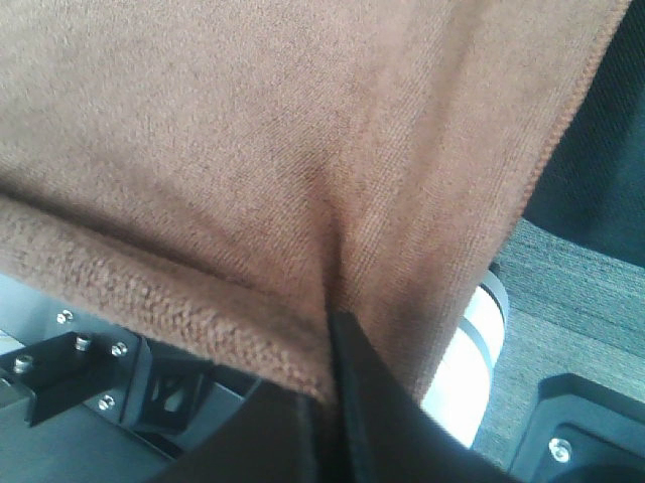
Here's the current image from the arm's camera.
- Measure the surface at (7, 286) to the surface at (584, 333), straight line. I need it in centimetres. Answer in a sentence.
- The straight-line distance between the surface at (7, 286) and the surface at (584, 333) is 98.7 cm.
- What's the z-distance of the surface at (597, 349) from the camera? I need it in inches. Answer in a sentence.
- The z-distance from the camera to the surface at (597, 349) is 39.6 in.
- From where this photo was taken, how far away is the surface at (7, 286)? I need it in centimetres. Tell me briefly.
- The surface at (7, 286) is at a depth of 45.6 cm.
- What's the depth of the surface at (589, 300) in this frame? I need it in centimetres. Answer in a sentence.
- The range from the camera to the surface at (589, 300) is 99.4 cm.
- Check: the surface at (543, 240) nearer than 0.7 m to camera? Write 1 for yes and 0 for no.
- 0
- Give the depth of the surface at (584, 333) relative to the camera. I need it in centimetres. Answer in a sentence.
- Along the camera's viewing axis, the surface at (584, 333) is 101.1 cm out.
